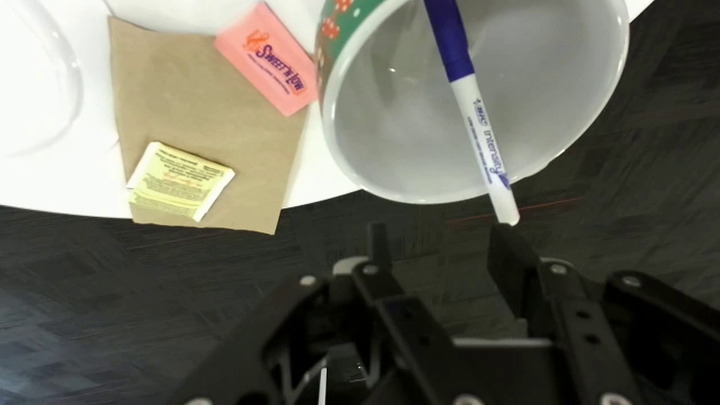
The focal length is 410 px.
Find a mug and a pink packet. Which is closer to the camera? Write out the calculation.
Mug: pixel (548, 44), depth ≈ 18.6 cm
Pink packet: pixel (256, 44), depth ≈ 22.0 cm
Compare the depths: 18.6 < 22.0
Closer to the camera: mug
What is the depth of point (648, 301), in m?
0.110
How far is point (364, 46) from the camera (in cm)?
21.0
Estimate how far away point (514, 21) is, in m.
0.204
